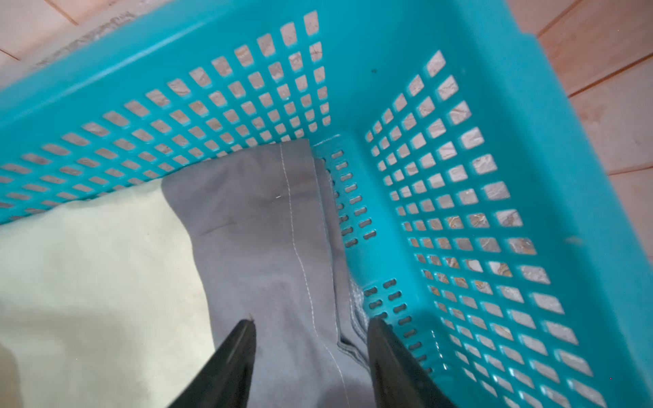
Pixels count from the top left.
The range from the camera to the basket at column 495, row 176 is 86mm.
Along the camera's viewing axis, pixel column 47, row 102 is 87mm out.
A straight line from pixel column 436, row 104 to the basket at column 495, row 176 would be 37mm long.
Weighing pixel column 257, row 160 against pixel column 436, row 104 for camera distance, the nearer is pixel column 436, row 104.
Of pixel column 164, row 144 and pixel column 218, row 300, the one farther from the camera is pixel column 218, row 300.
The z-distance from the camera to pixel column 523, row 247 is 87mm.
